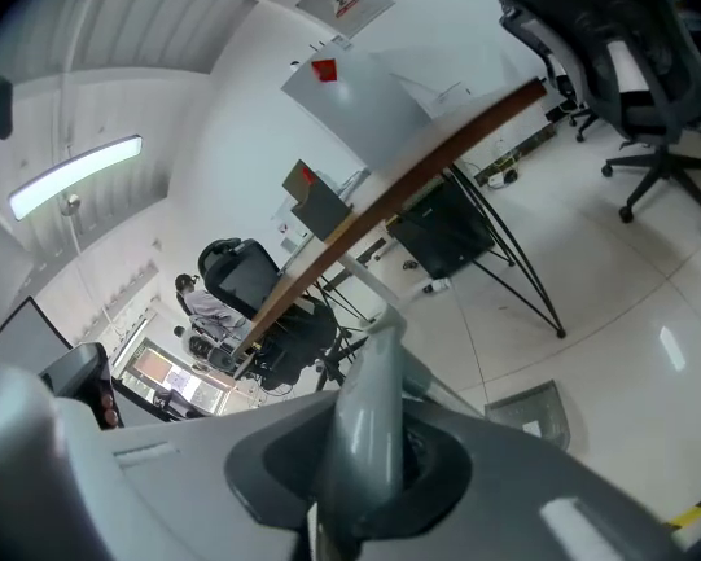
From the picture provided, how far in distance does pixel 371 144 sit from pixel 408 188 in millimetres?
1139

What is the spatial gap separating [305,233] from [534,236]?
1.268 meters

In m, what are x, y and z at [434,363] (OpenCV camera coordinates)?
(0.396, 0.387, 0.826)

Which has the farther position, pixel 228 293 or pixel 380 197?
pixel 228 293

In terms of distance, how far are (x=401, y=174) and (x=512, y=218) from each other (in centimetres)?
120.2

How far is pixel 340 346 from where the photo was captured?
4.493 feet

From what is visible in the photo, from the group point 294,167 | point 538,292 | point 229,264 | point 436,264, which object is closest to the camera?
point 294,167

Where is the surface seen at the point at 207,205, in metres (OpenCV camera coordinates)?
(-1.749, -0.944, 2.058)

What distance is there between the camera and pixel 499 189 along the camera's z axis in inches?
48.54

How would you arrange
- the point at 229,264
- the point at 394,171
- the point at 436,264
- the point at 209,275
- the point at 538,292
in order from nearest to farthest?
the point at 394,171
the point at 538,292
the point at 209,275
the point at 229,264
the point at 436,264

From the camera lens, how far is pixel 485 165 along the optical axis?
1.357 meters

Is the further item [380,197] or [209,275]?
[209,275]

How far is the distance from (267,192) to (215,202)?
0.742 m

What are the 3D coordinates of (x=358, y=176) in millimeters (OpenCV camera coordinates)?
(50, -721, 1283)

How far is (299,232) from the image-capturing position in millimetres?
1105

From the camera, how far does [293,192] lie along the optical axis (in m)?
0.432

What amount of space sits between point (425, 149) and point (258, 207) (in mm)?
2206

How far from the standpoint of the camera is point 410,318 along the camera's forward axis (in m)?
1.166

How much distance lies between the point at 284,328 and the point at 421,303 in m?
0.810

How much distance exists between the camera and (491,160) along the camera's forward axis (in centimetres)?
132.4

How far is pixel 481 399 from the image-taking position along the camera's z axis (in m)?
0.559

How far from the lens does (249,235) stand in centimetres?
224.4

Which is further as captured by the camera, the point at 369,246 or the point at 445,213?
the point at 369,246
